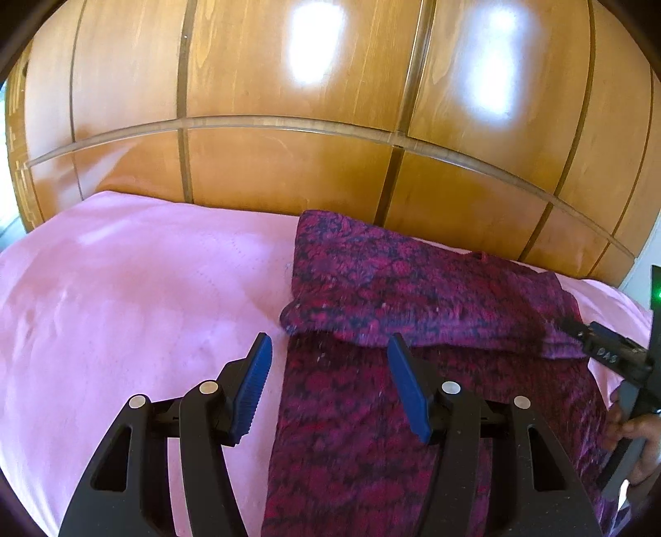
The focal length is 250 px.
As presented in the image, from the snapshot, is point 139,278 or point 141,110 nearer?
point 139,278

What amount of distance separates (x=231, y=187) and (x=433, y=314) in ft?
1.350

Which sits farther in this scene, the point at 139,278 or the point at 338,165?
the point at 338,165

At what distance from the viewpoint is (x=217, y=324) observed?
0.227 meters

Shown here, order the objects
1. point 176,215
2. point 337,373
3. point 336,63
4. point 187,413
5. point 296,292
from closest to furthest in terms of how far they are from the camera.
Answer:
point 187,413, point 337,373, point 296,292, point 336,63, point 176,215

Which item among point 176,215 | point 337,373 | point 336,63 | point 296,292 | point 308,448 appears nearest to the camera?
point 308,448

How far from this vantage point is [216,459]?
0.152 ft

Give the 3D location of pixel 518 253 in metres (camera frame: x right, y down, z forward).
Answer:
(0.448, -0.049, 0.491)

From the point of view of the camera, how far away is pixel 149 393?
15.7cm

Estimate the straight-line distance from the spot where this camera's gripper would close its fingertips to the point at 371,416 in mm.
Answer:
81

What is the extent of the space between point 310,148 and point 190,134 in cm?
22.7

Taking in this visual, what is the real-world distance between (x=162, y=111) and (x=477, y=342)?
0.586 m

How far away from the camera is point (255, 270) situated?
0.296 metres

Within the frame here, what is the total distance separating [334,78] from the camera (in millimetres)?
316

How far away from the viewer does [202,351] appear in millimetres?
201

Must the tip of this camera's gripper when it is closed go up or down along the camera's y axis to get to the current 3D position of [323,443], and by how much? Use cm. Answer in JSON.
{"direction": "down", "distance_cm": 7.8}

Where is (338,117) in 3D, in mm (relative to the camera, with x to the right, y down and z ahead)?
(12, -251, 358)

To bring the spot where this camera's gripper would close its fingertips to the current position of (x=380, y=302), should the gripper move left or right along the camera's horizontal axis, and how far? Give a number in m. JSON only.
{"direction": "right", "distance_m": 0.041}

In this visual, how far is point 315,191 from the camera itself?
44.2 centimetres

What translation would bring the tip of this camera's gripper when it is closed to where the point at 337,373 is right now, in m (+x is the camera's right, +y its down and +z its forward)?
(0.005, 0.042, 0.054)

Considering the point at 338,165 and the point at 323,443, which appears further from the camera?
the point at 338,165

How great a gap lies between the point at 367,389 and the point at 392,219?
0.359m

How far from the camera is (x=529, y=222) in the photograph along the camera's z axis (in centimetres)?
43.8

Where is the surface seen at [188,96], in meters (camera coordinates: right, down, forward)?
(-0.250, -0.311, 0.316)

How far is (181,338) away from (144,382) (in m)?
0.058

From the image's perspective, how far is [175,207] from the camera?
392 millimetres

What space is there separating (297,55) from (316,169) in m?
0.206
